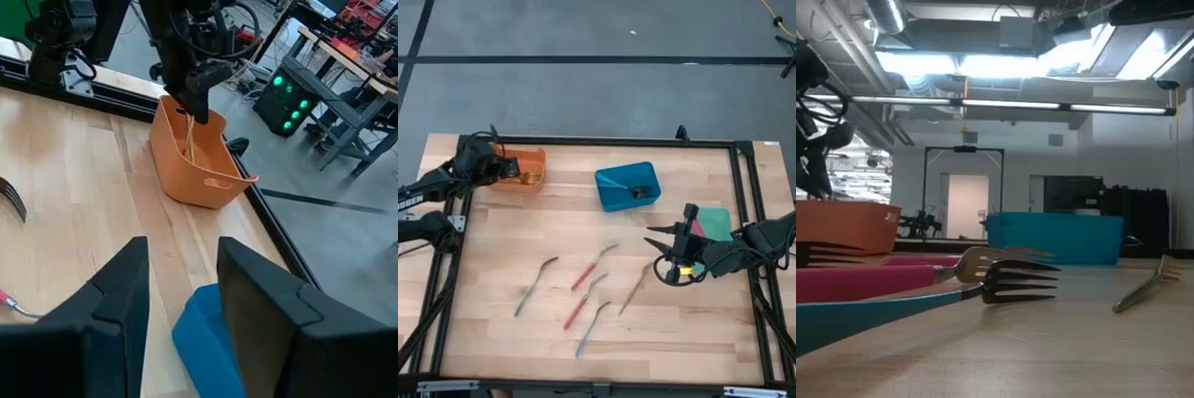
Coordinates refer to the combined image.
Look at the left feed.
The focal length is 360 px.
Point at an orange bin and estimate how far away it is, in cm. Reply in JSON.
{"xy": [199, 176], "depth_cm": 51.1}
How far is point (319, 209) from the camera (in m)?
2.762
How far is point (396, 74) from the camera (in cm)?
318.1
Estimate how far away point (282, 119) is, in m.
3.459
